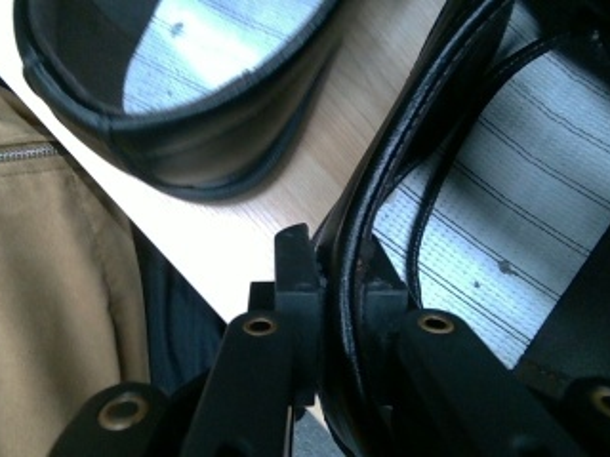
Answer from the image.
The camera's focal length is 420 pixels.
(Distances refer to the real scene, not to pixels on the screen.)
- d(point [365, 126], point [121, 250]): 16.5 cm.
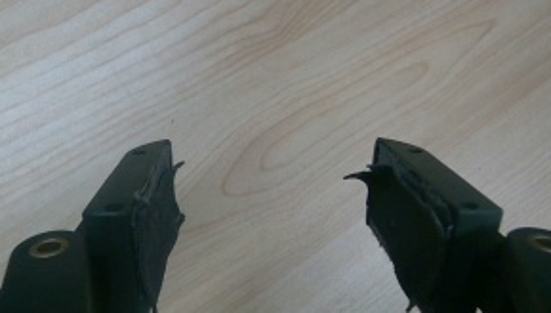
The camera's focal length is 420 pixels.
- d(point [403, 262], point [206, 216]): 10.8 cm.
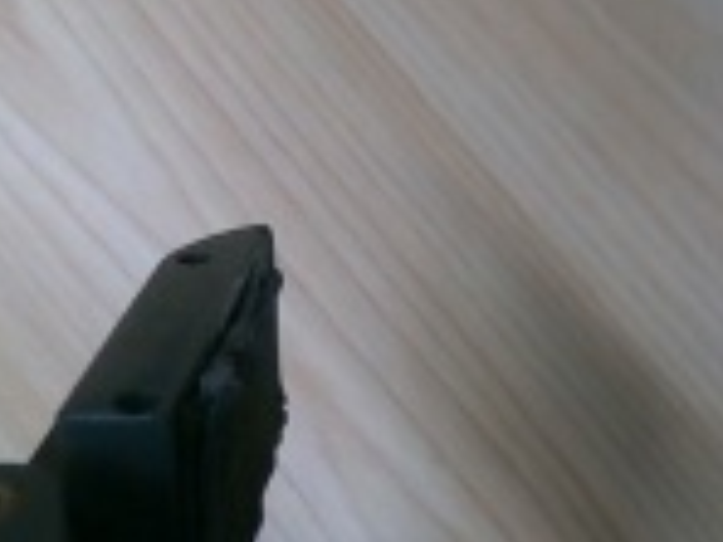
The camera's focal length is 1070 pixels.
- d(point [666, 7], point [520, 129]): 2.5 cm.
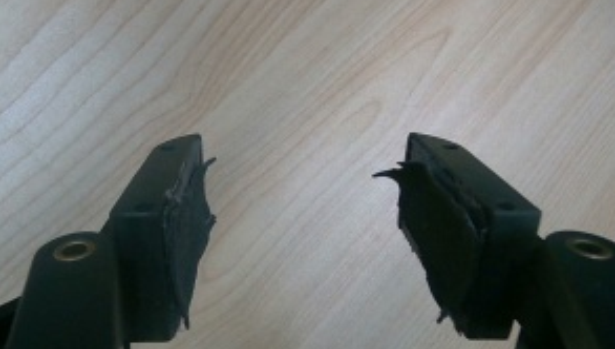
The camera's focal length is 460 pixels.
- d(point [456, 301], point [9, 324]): 7.7 cm.
